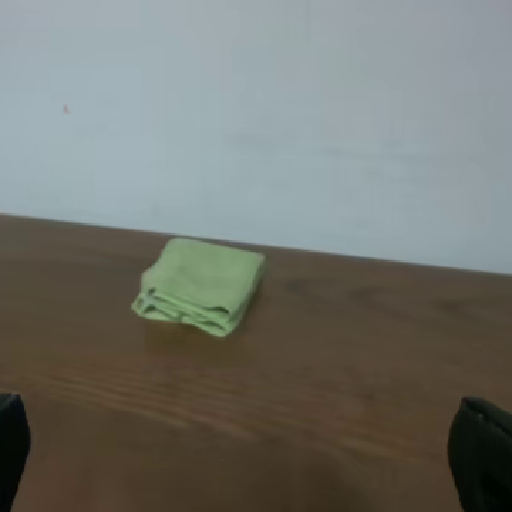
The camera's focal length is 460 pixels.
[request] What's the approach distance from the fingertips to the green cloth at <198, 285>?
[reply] Approximately 401 millimeters.
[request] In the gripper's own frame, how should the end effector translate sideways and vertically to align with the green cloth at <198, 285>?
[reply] The gripper should go 45 millimeters to the left and 196 millimeters down.
